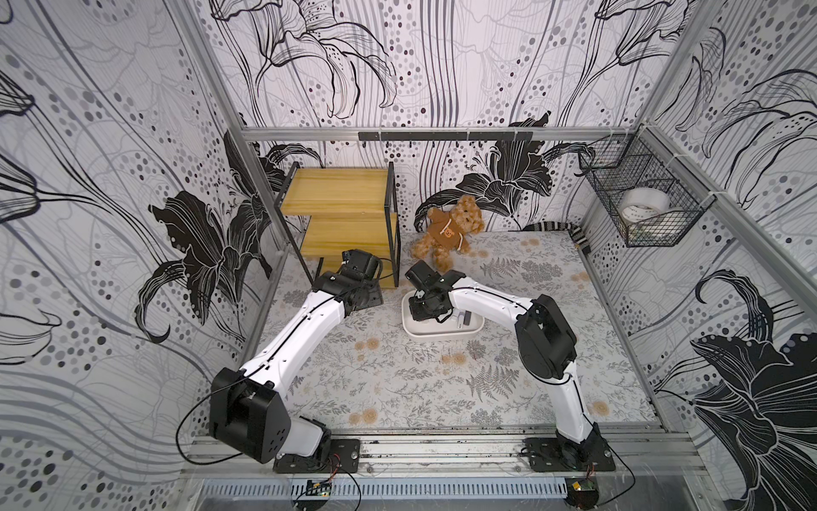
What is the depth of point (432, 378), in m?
0.881
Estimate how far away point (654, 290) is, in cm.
89.7
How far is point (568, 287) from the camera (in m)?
1.076
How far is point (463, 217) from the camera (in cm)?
110.0
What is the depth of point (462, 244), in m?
1.150
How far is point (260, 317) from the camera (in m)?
1.061
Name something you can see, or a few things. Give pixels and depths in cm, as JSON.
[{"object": "white rectangular usb drive", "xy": [464, 372], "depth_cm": 88.5}, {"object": "striped black white cloth", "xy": [577, 233], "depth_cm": 123.1}, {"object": "white tape roll", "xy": [639, 202], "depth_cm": 72.9}, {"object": "black wire basket", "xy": [636, 176], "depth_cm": 91.7}]
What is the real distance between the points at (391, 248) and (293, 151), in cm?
46.3
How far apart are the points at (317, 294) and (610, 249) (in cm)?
102.7
